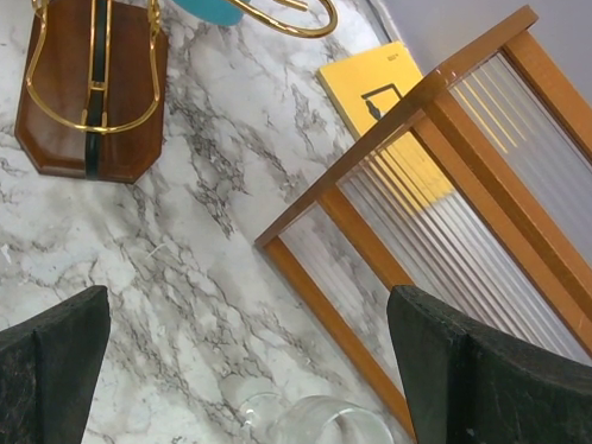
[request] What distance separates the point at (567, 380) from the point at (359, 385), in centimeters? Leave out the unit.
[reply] 44.5
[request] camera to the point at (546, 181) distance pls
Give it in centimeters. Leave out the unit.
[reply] 28.3
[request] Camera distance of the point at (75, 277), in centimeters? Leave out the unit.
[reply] 42.1
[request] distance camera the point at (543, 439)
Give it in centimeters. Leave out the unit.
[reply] 7.0
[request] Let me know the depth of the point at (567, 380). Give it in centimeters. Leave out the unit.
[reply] 7.4
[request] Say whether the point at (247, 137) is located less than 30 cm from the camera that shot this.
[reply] No.
